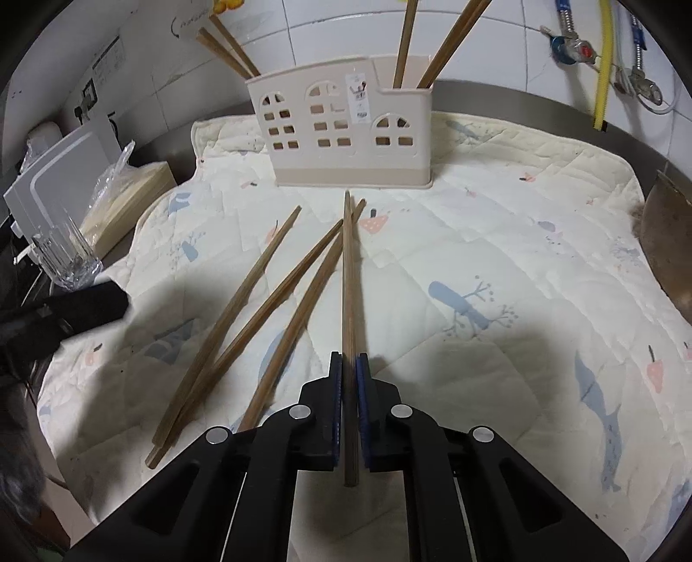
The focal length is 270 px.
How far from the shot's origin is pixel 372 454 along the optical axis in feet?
0.208

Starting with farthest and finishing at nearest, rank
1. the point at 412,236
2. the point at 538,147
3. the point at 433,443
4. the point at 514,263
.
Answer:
the point at 538,147 > the point at 412,236 > the point at 514,263 > the point at 433,443

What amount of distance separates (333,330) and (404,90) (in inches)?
8.30

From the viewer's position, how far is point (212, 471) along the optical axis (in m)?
0.049

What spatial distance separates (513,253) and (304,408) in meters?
0.188

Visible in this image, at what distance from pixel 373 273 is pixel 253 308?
0.284 feet

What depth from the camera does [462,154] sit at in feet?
0.937

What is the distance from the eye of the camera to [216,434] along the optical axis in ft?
0.206

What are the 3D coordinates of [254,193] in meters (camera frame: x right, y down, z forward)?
(-0.114, -0.127, 0.304)

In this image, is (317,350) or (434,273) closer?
(317,350)

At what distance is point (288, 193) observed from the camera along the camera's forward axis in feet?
0.941

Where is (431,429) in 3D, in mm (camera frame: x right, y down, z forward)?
(25, 39, 67)

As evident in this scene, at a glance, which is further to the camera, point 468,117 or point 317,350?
point 468,117

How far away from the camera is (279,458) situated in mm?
57

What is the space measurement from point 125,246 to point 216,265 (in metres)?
0.272

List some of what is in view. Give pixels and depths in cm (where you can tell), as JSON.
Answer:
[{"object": "stainless steel counter", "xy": [510, 101], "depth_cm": 22.4}, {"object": "wall socket", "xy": [88, 93]}]

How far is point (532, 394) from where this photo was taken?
0.352ft

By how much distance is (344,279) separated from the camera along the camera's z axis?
0.566ft
